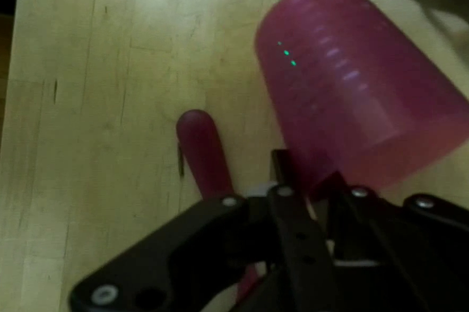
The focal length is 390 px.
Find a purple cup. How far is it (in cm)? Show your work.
Pixel: (352, 76)
Opposite edges: (279, 123), (416, 47)
Apparent span = √((416 − 279)² + (123 − 47)²) = 157 px
Real span ≈ 6.1 cm
Distance from the camera = focal length × real span ÷ apparent span = 390 × 6.1 ÷ 157 = 15.2 cm
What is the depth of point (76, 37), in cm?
22.0
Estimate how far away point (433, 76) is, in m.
0.142
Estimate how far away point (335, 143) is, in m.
0.141
